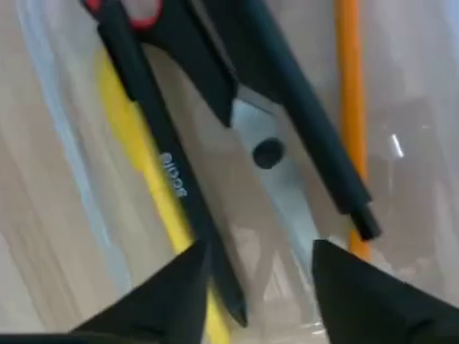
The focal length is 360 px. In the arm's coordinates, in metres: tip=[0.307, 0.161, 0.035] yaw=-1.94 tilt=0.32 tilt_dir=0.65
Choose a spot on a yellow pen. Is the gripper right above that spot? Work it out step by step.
Yellow pen: pixel (153, 167)
Spot straight below the gripper: (287, 229)
Error right in the image ≈ -0.052 m
Error up in the image ≈ 0.025 m
Image right, in the arm's axes = (cos(yaw), sin(yaw)) = (cos(-1.94), sin(-1.94)) = (-0.361, -0.933)
Image up, in the arm's axes = (-sin(yaw), cos(yaw)) = (0.933, -0.361)
Move = error right * image right + error up * image up = -0.052 * (-0.361, -0.933) + 0.025 * (0.933, -0.361) = (0.042, 0.039) m
New position = tip + move = (0.307, 0.161) + (0.042, 0.039) = (0.349, 0.200) m
Length of the move = sqrt(0.042^2 + 0.039^2) = 0.057 m
Lined up (within 0.02 m)? 0.057 >= 0.02, so no
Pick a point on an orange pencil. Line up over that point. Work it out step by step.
Orange pencil: pixel (353, 101)
Spot straight below the gripper: (287, 229)
Error right in the image ≈ 0.022 m
Error up in the image ≈ 0.049 m
Image right, in the arm's axes = (cos(yaw), sin(yaw)) = (cos(-1.94), sin(-1.94)) = (-0.361, -0.933)
Image up, in the arm's axes = (-sin(yaw), cos(yaw)) = (0.933, -0.361)
Move = error right * image right + error up * image up = 0.022 * (-0.361, -0.933) + 0.049 * (0.933, -0.361) = (0.038, -0.038) m
New position = tip + move = (0.307, 0.161) + (0.038, -0.038) = (0.345, 0.123) m
Length of the move = sqrt(0.038^2 + (-0.038)^2) = 0.054 m
Lined up already (within 0.02 m)? 0.054 >= 0.02, so no
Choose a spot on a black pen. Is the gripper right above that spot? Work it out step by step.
Black pen: pixel (308, 111)
Spot straight below the gripper: (287, 229)
Error right in the image ≈ 0.008 m
Error up in the image ≈ 0.045 m
Image right, in the arm's axes = (cos(yaw), sin(yaw)) = (cos(-1.94), sin(-1.94)) = (-0.361, -0.933)
Image up, in the arm's axes = (-sin(yaw), cos(yaw)) = (0.933, -0.361)
Move = error right * image right + error up * image up = 0.008 * (-0.361, -0.933) + 0.045 * (0.933, -0.361) = (0.039, -0.024) m
New position = tip + move = (0.307, 0.161) + (0.039, -0.024) = (0.346, 0.137) m
Length of the move = sqrt(0.039^2 + (-0.024)^2) = 0.046 m
Lined up (within 0.02 m)? 0.046 >= 0.02, so no
